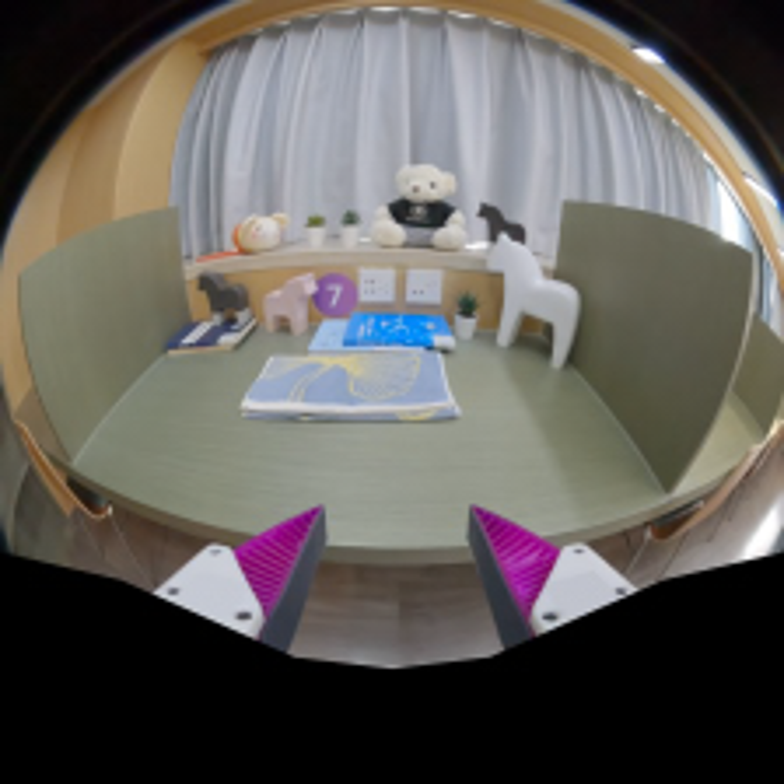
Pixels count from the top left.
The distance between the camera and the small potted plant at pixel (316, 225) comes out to seventy-six centimetres.
